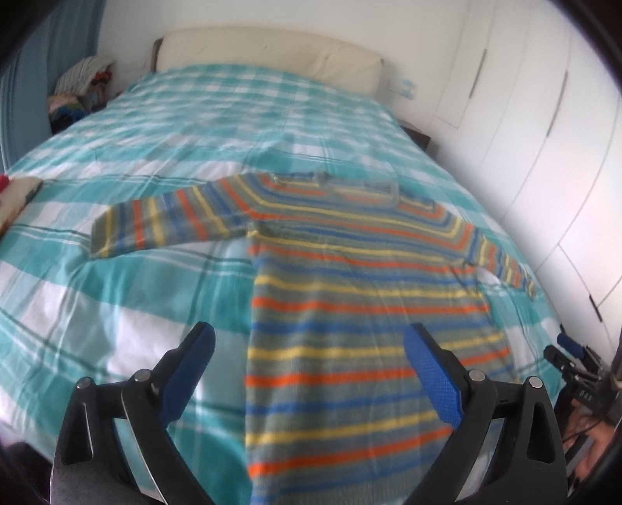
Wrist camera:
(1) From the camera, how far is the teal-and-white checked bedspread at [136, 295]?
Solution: It's about 20.6 cm away.
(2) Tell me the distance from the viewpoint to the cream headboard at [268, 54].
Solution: Its depth is about 111.9 cm.
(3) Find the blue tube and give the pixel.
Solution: This image doesn't seem to have a blue tube in it.
